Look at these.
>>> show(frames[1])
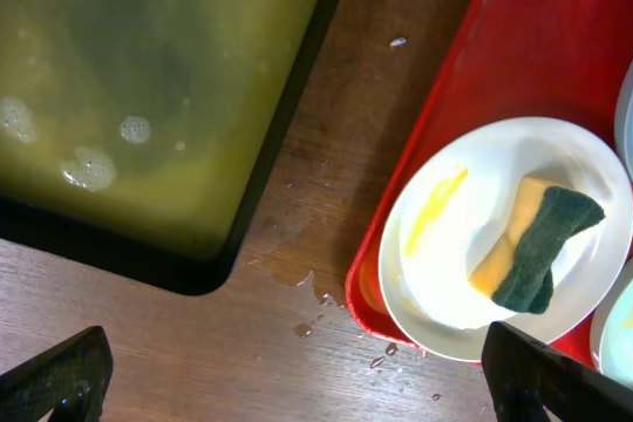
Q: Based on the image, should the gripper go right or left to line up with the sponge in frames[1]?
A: right
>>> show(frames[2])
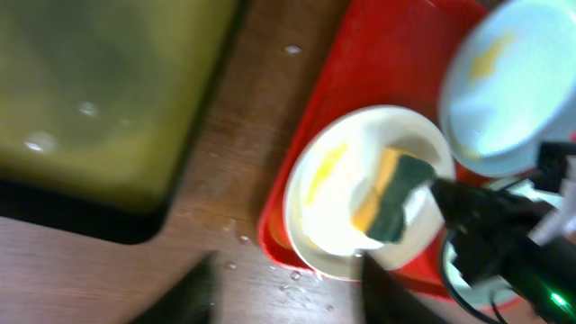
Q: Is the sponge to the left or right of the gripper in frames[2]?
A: right
